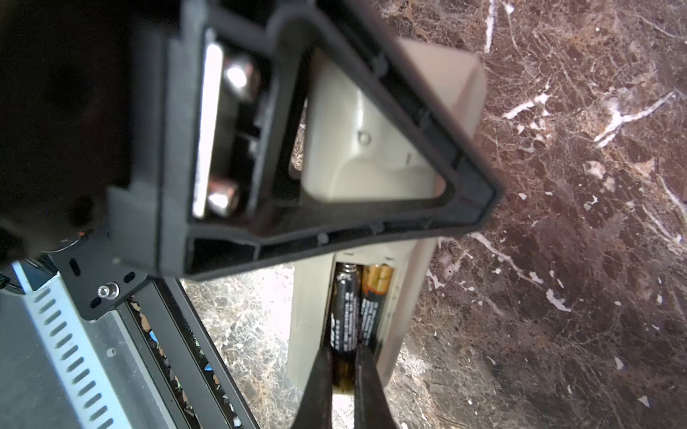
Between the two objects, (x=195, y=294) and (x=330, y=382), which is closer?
(x=330, y=382)

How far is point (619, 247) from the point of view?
18.4 cm

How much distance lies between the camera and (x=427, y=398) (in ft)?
0.61

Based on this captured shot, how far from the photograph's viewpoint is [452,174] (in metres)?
0.06

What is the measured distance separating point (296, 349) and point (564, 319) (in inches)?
8.18

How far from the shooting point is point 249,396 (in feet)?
0.65

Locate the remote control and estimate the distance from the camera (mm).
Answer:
(372, 167), 65 mm

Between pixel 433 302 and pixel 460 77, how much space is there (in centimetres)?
16.7

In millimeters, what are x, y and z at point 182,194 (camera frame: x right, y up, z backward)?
(-28, 5, -43)

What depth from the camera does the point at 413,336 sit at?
7.50 inches

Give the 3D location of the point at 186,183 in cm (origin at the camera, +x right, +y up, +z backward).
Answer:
(-2.7, 0.6, -4.2)

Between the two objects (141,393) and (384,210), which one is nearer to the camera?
(384,210)

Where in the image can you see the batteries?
[343,312]

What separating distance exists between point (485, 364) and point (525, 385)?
32 millimetres

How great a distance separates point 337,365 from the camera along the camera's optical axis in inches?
3.63

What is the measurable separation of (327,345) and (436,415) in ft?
0.51

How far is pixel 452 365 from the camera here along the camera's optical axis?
0.19 m

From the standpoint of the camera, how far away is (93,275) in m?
0.21

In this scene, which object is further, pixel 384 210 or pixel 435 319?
pixel 435 319
